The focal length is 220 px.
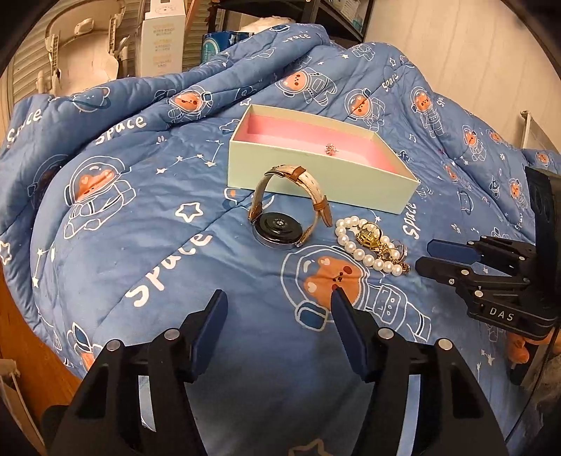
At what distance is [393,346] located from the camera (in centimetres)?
6.5

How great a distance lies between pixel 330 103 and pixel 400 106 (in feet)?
0.650

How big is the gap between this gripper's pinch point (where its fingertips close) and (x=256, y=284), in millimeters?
16

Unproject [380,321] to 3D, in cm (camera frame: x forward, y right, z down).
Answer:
(12.9, 7.0, 5.9)

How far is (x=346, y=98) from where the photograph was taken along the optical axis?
35.1cm

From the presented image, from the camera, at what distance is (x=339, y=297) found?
0.354 feet

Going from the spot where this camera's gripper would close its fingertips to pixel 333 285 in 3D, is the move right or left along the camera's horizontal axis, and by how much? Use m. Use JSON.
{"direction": "right", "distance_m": 0.037}

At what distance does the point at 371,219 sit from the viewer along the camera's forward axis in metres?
0.209

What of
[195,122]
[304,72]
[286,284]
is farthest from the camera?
[304,72]

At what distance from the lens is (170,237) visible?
0.142 m

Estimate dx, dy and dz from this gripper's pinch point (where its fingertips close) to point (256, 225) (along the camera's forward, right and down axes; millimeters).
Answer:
(38, -18, -44)

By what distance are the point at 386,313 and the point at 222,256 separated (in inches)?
4.86

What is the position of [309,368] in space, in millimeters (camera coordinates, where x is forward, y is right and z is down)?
(100, 16, 72)

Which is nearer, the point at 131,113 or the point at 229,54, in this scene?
the point at 131,113

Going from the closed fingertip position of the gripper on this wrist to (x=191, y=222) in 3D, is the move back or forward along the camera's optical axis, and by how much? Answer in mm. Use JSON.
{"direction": "forward", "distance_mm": 26}

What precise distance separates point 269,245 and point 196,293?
64 millimetres

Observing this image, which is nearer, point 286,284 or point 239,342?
point 239,342

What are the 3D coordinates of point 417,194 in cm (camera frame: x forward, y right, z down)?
(27.3, 20.7, -6.4)

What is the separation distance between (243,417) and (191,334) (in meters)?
0.051

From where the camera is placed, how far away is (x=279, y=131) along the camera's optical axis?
298 mm

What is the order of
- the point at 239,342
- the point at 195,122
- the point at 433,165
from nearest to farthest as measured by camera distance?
the point at 239,342, the point at 195,122, the point at 433,165

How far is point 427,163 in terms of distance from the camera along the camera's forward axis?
0.385 metres

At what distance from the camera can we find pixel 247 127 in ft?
0.909

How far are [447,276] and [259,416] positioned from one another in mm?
162

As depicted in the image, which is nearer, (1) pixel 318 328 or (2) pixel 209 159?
(1) pixel 318 328

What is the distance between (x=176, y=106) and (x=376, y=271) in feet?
1.091

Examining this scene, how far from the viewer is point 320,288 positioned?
5.56 inches
